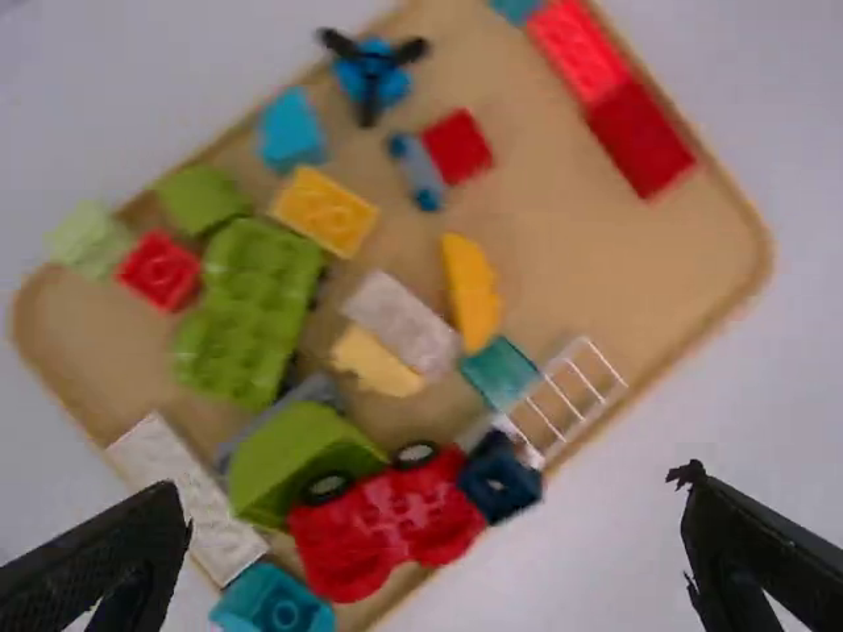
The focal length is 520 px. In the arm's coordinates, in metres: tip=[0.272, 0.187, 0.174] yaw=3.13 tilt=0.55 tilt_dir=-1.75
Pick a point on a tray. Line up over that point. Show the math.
Tray: pixel (615, 269)
Where the gripper would land: (399, 411)
Offset right in the image ≈ 0.132 m
Offset up in the image ≈ 0.085 m
Image right, in the arm's axes = (cos(yaw), sin(yaw)) = (cos(3.13), sin(3.13)) = (-1.000, 0.012)
Image up, in the arm's axes = (-sin(yaw), cos(yaw)) = (-0.012, -1.000)
Move = offset right * image right + offset up * image up = 0.132 * (-1.000, 0.012) + 0.085 * (-0.012, -1.000) = (-0.133, -0.083) m
New position = tip + move = (0.272, 0.187) + (-0.133, -0.083) = (0.139, 0.104) m
Distance to move = sqrt((-0.133)^2 + (-0.083)^2) = 0.157 m
Already lined up (within 0.02 m)? 0.157 >= 0.02, so no
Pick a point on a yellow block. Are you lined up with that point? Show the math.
Yellow block: pixel (314, 204)
Where the gripper would land: (399, 411)
Offset right in the image ≈ -0.046 m
Offset up in the image ≈ 0.112 m
Image right, in the arm's axes = (cos(yaw), sin(yaw)) = (cos(3.13), sin(3.13)) = (-1.000, 0.012)
Image up, in the arm's axes = (-sin(yaw), cos(yaw)) = (-0.012, -1.000)
Move = offset right * image right + offset up * image up = -0.046 * (-1.000, 0.012) + 0.112 * (-0.012, -1.000) = (0.045, -0.113) m
New position = tip + move = (0.272, 0.187) + (0.045, -0.113) = (0.317, 0.074) m
Distance to move = sqrt(0.045^2 + (-0.113)^2) = 0.122 m
Lined up (within 0.02 m)? 0.122 >= 0.02, so no
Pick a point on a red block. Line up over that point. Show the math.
Red block: pixel (162, 270)
Where the gripper would land: (399, 411)
Offset right in the image ≈ -0.125 m
Offset up in the image ≈ 0.078 m
Image right, in the arm's axes = (cos(yaw), sin(yaw)) = (cos(3.13), sin(3.13)) = (-1.000, 0.012)
Image up, in the arm's axes = (-sin(yaw), cos(yaw)) = (-0.012, -1.000)
Move = offset right * image right + offset up * image up = -0.125 * (-1.000, 0.012) + 0.078 * (-0.012, -1.000) = (0.124, -0.080) m
New position = tip + move = (0.272, 0.187) + (0.124, -0.080) = (0.396, 0.107) m
Distance to move = sqrt(0.124^2 + (-0.080)^2) = 0.148 m
Already lined up (within 0.02 m)? 0.148 >= 0.02, so no
